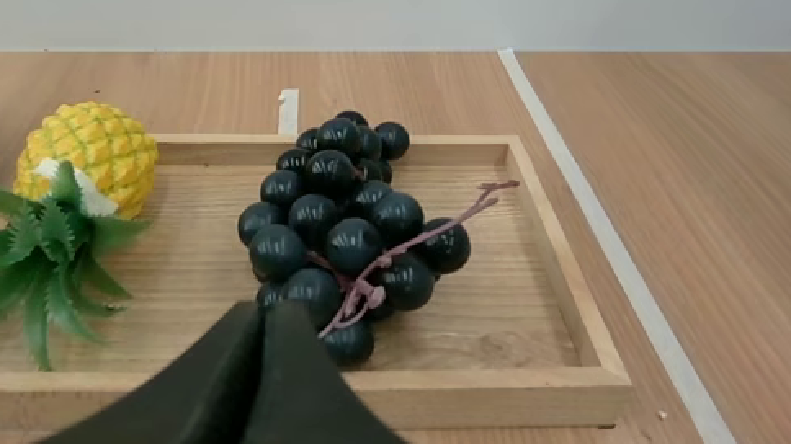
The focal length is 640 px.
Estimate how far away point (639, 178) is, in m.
0.36
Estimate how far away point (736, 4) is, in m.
0.47
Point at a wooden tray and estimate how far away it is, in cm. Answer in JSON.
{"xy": [533, 397], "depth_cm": 22.6}
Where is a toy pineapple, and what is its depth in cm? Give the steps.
Pixel: (87, 157)
Endpoints: (7, 315), (87, 103)
Size in pixels = √((87 - 7)² + (315 - 103)²) = 227 px
Real size ≈ 9.7 cm
Depth = focal length · real size / size in pixels = 640 · 9.7 / 227 = 27.3 cm
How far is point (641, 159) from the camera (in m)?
0.38
